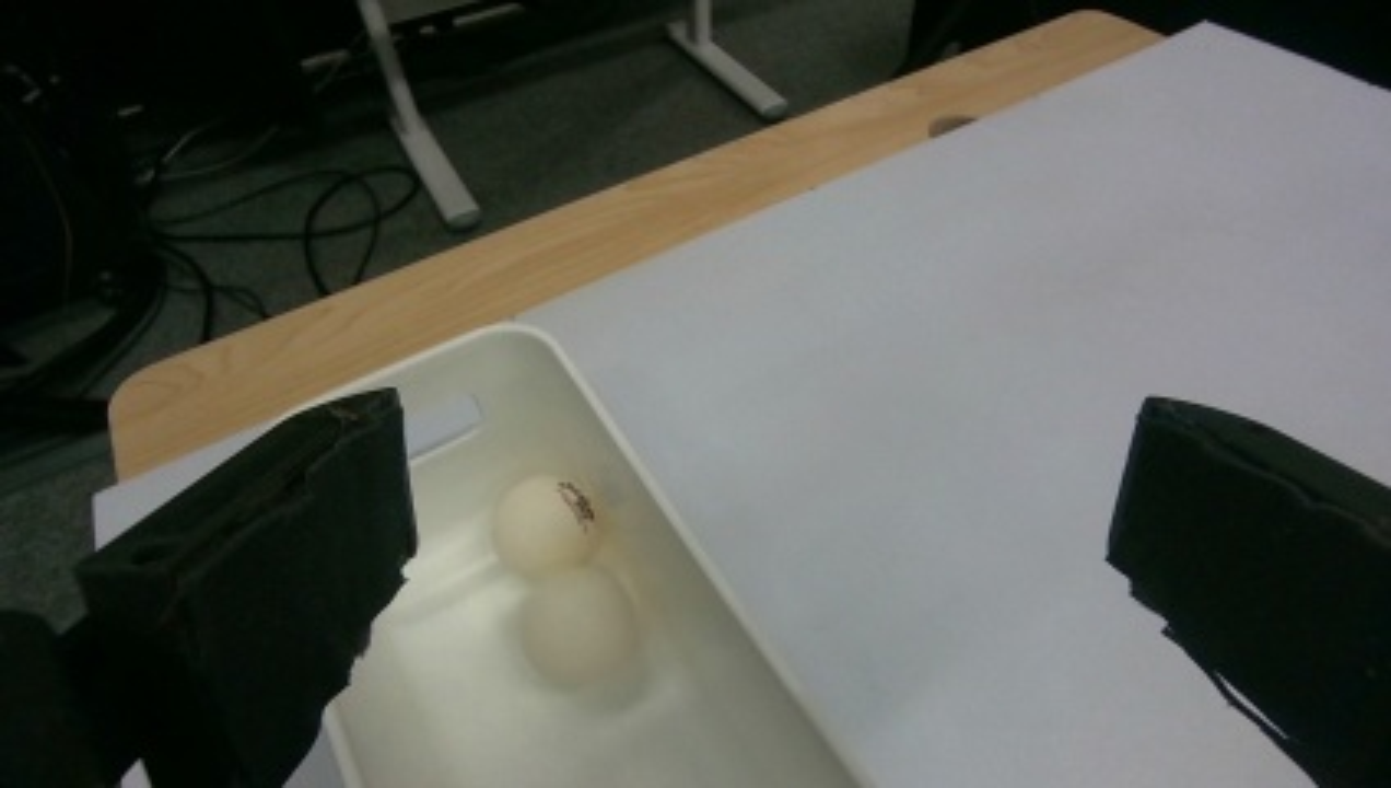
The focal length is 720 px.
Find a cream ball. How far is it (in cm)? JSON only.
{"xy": [542, 517], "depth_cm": 25.3}
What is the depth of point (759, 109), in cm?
160.0
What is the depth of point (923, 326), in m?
0.363
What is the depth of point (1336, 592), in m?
0.062
